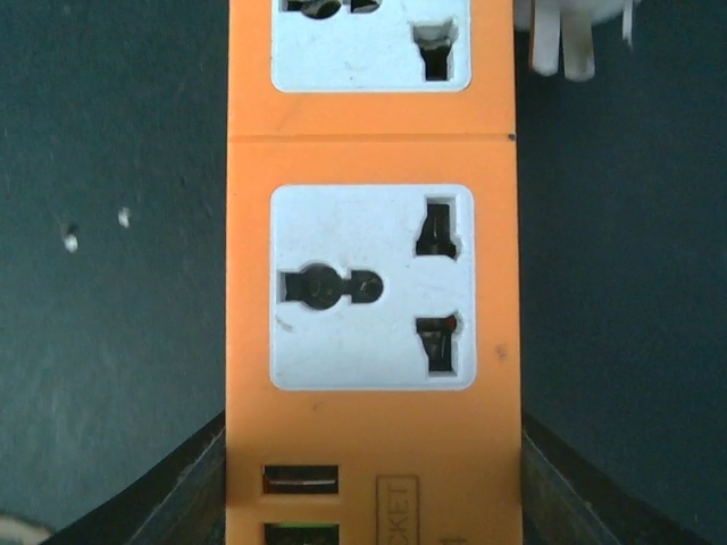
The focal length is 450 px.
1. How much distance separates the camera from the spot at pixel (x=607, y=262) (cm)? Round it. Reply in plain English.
Roughly 10 centimetres from the viewpoint.
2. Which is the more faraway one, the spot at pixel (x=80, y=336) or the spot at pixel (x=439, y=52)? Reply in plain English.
The spot at pixel (x=80, y=336) is deeper.
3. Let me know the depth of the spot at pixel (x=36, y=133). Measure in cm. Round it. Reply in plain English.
Roughly 10 centimetres.
